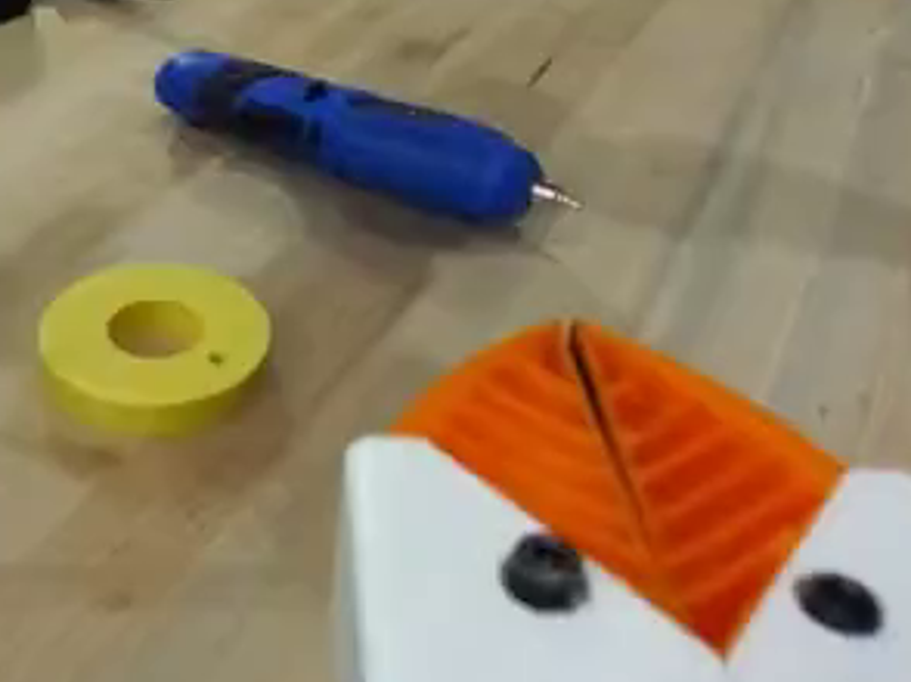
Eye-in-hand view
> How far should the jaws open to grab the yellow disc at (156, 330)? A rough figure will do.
0.08 m
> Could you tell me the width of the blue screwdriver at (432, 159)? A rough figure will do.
0.04 m
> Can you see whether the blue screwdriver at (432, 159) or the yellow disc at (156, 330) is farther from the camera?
the blue screwdriver
